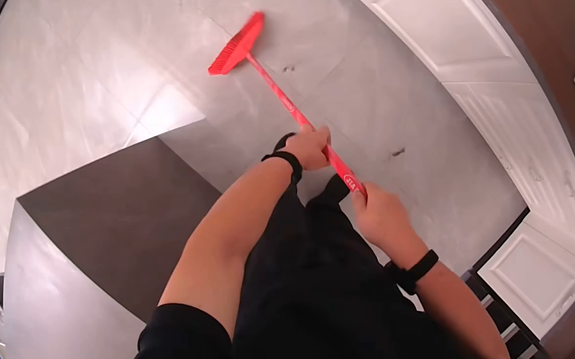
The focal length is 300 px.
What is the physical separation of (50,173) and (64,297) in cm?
124.9

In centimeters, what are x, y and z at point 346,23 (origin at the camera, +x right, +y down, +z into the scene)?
(25.3, -68.7, 117.6)

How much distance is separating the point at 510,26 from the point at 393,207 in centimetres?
50.6

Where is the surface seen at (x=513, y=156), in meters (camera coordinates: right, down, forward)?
(1.007, -0.085, 1.062)

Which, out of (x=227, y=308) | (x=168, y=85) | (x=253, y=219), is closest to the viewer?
(x=227, y=308)

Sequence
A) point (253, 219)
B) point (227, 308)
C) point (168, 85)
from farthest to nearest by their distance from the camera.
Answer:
point (168, 85) > point (253, 219) > point (227, 308)

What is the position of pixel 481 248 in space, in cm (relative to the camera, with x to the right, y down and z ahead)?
(119.9, 45.7, 156.1)

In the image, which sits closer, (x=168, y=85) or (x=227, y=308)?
(x=227, y=308)

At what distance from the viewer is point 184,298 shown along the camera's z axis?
10.38 inches

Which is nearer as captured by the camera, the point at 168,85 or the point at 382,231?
the point at 382,231

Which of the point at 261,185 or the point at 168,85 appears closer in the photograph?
the point at 261,185

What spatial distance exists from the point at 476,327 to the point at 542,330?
1162mm

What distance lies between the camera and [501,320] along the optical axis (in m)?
1.060

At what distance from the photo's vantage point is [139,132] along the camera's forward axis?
1.352m

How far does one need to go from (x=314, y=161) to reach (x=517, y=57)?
584 mm

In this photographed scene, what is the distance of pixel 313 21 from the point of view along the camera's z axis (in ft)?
3.913

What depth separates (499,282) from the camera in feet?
4.187

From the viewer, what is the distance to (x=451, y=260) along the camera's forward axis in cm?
154.5

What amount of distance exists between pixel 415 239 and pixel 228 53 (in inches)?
43.06

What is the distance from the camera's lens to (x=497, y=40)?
57.1 cm

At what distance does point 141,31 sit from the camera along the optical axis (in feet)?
3.956

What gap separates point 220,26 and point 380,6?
2.289ft

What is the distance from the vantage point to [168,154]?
1267mm
